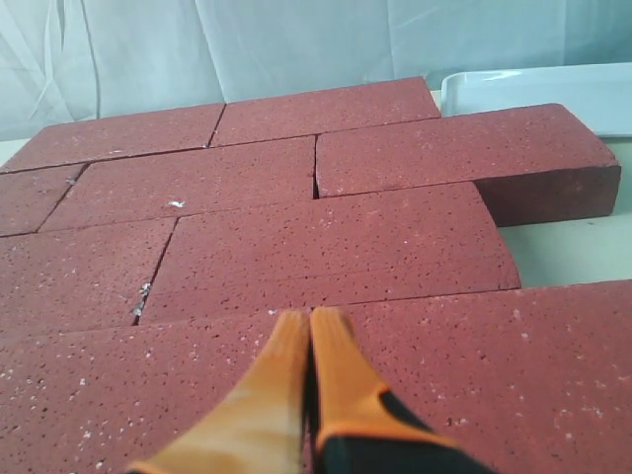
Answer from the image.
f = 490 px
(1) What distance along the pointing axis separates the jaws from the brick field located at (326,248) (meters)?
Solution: 0.208 m
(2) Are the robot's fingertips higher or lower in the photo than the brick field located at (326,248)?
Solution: lower
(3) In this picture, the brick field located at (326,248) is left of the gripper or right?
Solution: right
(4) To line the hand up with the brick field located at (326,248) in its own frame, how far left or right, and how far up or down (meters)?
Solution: right: 0.012 m, down: 0.067 m
